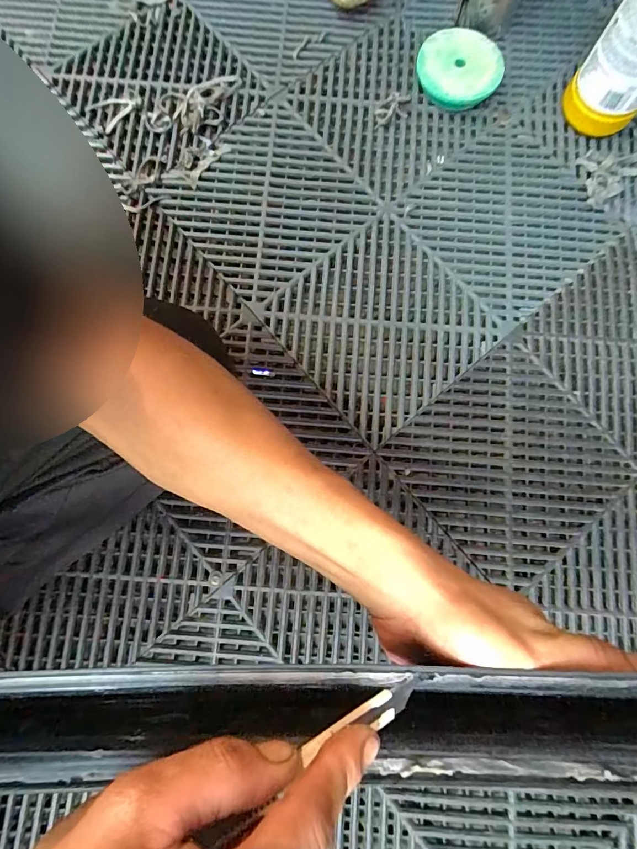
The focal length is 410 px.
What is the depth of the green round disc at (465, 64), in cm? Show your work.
Edges: (415, 69), (505, 69)
Actual size ≈ 10.6 cm
Size in the image = 505 − 415 = 90 px
Depth = focal length × actual size / size in the image = 410 × 10.6 / 90 = 48.3 cm
